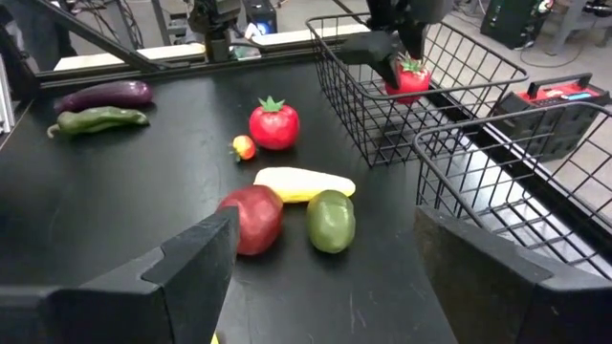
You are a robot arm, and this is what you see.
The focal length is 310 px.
Which is more close to camera, the eggplant @ (128, 95) or the avocado @ (330, 215)?
The avocado.
To pick up the avocado @ (330, 215), how wide is it across? A rough figure will do.
Roughly 5 cm.
So how far away from us is the red tomato @ (274, 119) in this picture? A rough figure will do.
Roughly 42 cm.
how far between the eggplant @ (128, 95) and the red tomato @ (274, 119)
A rough figure will do.
Roughly 29 cm.
Ignore everything else; how wide is the red tomato @ (274, 119)? A rough figure will do.
Roughly 7 cm.
